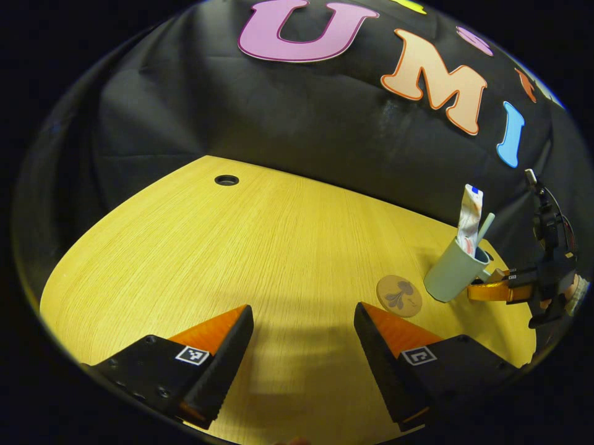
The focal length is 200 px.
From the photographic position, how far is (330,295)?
228 mm

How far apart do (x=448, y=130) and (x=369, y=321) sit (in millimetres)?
566

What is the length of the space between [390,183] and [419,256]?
258 mm

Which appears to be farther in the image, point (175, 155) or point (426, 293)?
point (175, 155)

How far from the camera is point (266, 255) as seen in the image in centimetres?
26.0

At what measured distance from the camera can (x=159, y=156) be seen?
1.485 feet

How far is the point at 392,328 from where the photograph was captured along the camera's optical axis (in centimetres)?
9.8

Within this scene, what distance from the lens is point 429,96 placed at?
0.31 m

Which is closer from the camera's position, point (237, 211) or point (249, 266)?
point (249, 266)

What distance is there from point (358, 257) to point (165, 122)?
2.024 feet

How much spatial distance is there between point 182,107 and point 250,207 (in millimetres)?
409

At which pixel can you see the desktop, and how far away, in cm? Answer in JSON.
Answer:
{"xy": [257, 247], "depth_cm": 26.8}

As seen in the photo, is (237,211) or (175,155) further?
(175,155)

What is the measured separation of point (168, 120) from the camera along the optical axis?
39.6 cm

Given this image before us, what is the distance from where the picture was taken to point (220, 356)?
0.237ft

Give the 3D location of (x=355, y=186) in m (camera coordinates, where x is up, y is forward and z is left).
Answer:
(0.116, 0.527, -0.162)

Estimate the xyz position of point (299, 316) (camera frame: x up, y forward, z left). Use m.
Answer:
(-0.115, 0.193, -0.001)

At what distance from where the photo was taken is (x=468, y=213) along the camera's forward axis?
198mm
